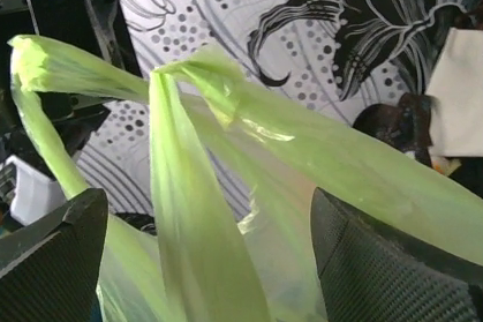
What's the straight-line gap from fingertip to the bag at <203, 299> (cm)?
around 3.7 cm
